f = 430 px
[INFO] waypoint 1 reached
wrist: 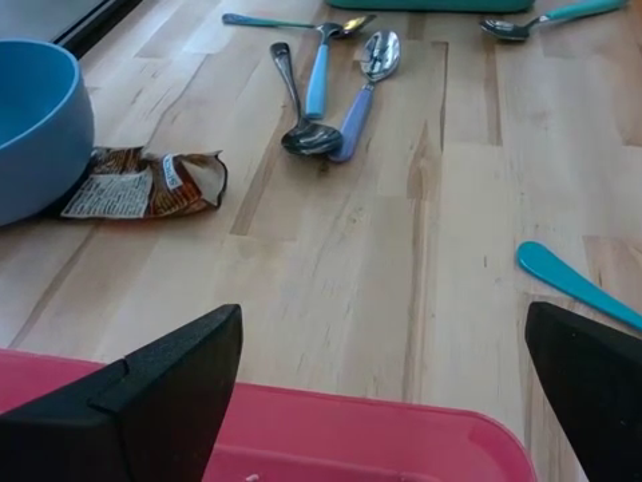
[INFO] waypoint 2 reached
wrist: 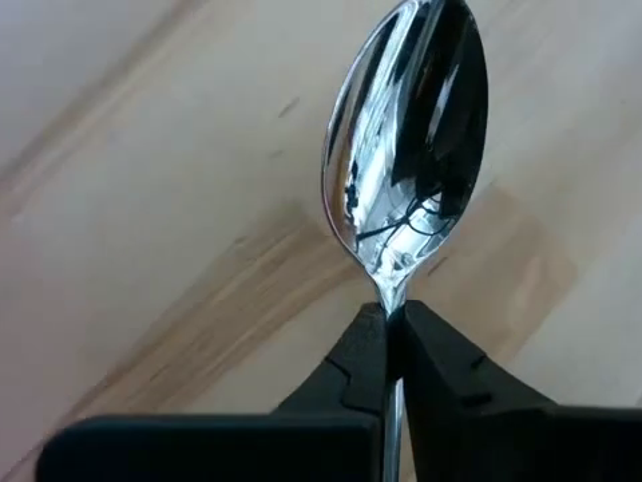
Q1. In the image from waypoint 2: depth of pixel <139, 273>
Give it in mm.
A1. 118

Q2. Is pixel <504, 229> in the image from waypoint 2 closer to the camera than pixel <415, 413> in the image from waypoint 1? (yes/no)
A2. Yes

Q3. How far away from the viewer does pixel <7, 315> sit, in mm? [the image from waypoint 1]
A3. 256

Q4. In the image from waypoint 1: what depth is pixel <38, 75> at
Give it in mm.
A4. 324

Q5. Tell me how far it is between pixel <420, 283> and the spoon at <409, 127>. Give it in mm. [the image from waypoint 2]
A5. 48

